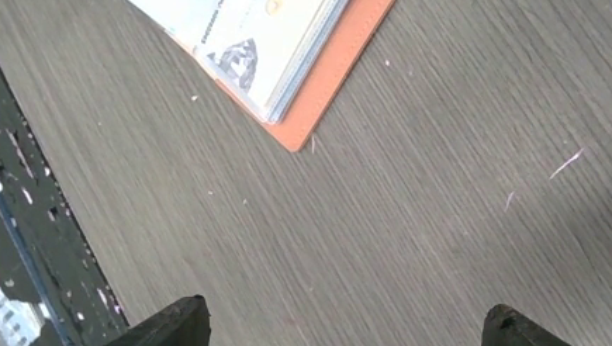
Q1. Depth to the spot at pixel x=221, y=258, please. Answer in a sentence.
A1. I'd say 32.5 cm.

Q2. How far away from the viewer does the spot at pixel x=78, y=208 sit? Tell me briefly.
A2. 39.1 cm from the camera.

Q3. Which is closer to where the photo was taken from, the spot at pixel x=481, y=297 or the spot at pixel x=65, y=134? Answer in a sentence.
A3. The nearer one is the spot at pixel x=481, y=297.

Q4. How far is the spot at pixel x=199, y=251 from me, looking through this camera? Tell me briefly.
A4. Depth: 33.4 cm.

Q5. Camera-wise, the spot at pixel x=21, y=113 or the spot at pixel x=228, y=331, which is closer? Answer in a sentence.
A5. The spot at pixel x=228, y=331 is nearer.

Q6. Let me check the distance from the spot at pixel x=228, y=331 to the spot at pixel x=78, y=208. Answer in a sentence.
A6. They're about 13.4 cm apart.

